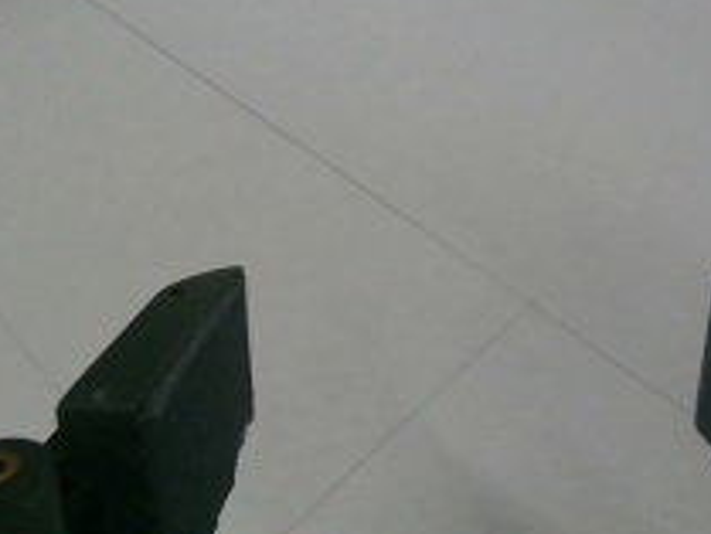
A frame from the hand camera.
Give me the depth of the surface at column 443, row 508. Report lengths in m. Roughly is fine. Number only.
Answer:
0.15
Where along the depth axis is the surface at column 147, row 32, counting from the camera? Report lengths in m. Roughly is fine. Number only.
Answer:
0.26
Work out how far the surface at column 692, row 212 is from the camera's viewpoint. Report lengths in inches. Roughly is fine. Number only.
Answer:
7
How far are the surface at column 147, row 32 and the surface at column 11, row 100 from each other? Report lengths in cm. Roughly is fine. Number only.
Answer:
5
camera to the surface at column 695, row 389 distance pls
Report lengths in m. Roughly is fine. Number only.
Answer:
0.16
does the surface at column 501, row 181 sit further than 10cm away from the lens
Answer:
yes
